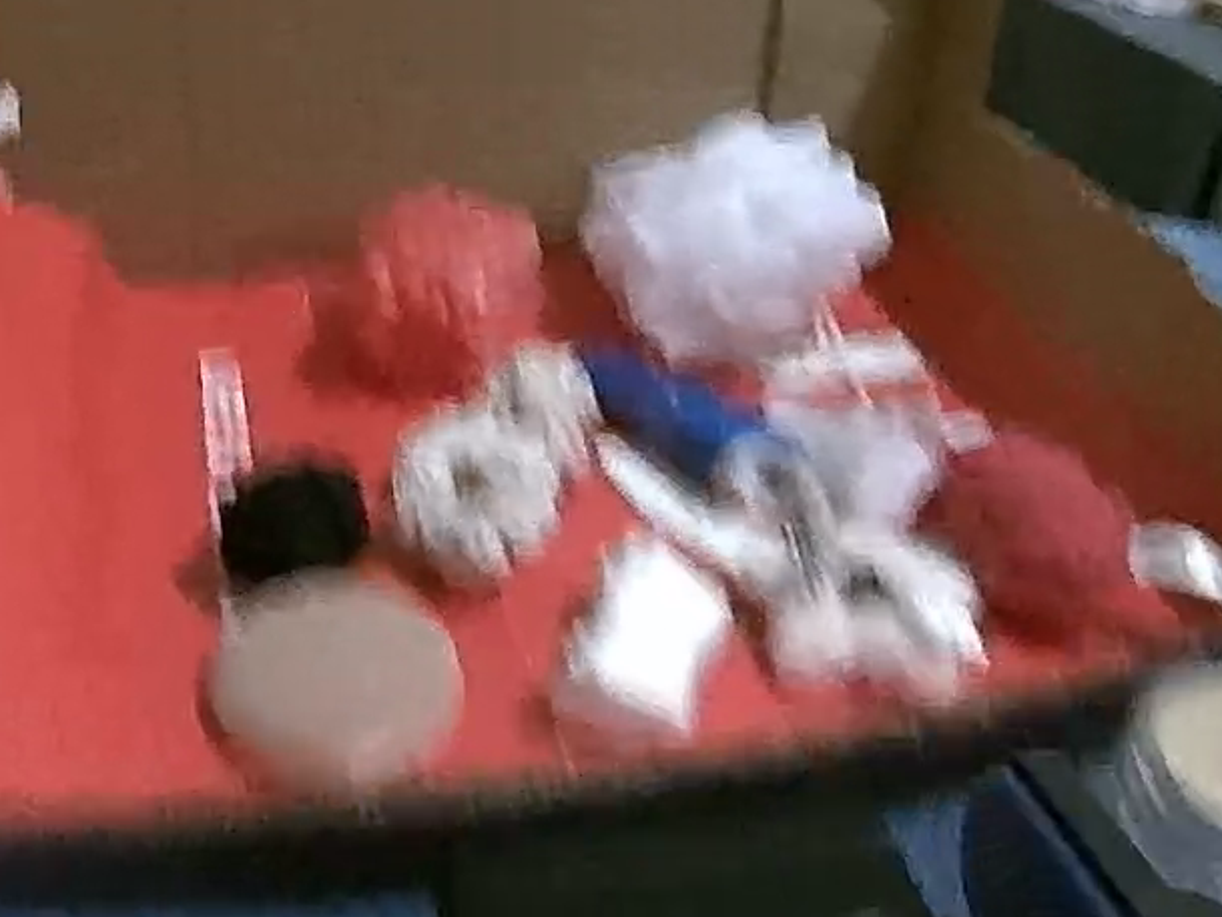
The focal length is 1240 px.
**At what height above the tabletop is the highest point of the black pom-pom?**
About 3.0 centimetres

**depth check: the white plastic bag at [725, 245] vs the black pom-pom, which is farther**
The white plastic bag

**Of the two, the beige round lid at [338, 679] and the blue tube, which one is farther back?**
The blue tube

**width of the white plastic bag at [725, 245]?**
About 8.8 centimetres

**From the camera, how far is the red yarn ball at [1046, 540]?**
About 28.5 centimetres

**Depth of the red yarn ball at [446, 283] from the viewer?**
About 34.7 centimetres

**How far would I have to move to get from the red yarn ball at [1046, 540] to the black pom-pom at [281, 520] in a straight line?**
About 18.8 centimetres

